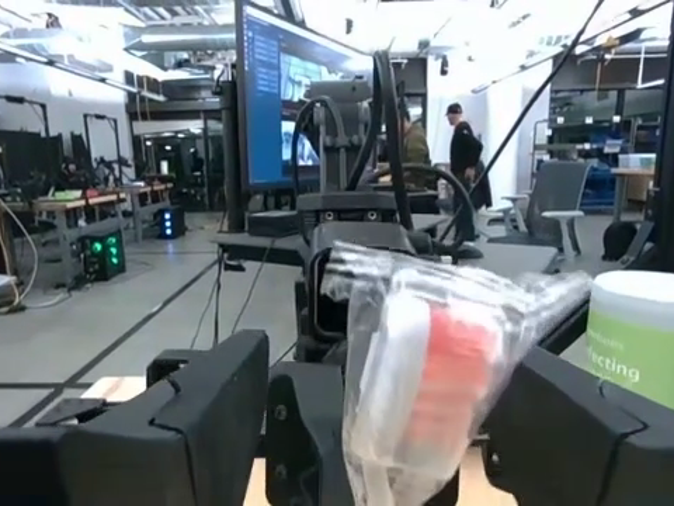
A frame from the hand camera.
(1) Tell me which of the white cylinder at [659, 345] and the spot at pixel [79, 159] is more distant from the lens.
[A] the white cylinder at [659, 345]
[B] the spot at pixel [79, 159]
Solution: B
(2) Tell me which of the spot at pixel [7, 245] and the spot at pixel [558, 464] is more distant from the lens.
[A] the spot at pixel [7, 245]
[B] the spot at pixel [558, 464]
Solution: A
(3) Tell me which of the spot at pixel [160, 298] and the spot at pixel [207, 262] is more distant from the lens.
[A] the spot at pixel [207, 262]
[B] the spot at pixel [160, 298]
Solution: A
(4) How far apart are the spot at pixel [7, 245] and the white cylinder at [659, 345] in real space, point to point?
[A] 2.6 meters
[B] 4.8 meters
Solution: B
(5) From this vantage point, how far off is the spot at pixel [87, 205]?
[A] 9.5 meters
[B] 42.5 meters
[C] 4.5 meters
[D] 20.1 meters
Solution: C
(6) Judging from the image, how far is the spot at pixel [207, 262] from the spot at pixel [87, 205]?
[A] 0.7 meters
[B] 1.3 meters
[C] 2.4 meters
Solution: B
